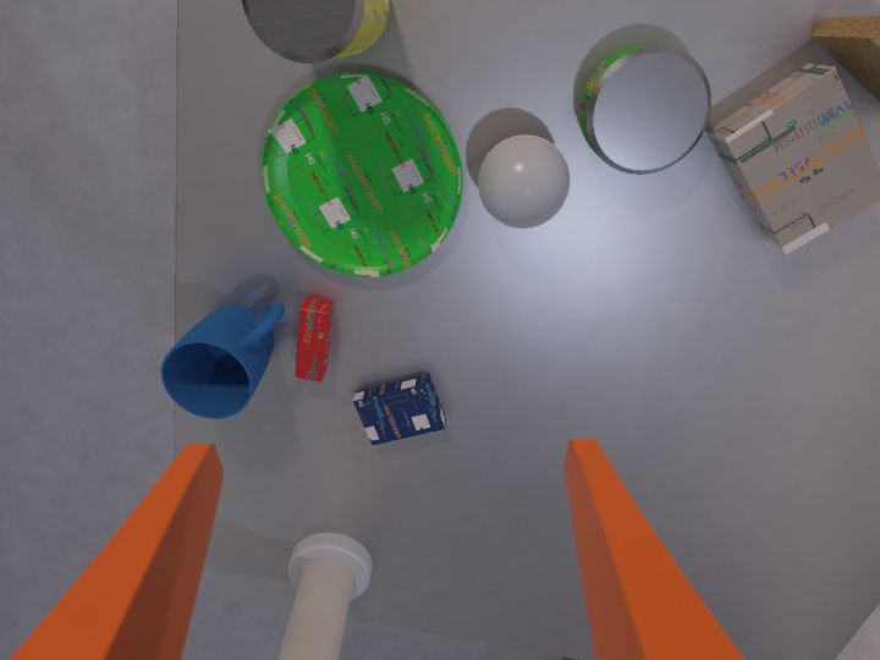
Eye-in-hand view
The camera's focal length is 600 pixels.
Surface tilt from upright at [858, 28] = 0°
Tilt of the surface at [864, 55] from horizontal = 90°
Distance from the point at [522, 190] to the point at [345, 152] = 14.7 centimeters
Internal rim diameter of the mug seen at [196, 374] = 6.9 centimeters
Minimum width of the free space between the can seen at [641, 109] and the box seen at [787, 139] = 1.3 centimeters
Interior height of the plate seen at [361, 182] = 1.1 centimeters
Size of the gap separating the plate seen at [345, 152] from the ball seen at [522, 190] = 1.5 centimeters
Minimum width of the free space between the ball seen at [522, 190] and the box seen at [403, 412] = 16.5 centimeters
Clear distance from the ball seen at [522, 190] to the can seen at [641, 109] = 2.1 centimeters
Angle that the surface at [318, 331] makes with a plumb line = 88°
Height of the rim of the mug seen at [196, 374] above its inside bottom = 7.2 centimeters
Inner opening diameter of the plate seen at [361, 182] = 15.3 centimeters
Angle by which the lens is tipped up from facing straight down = 27°
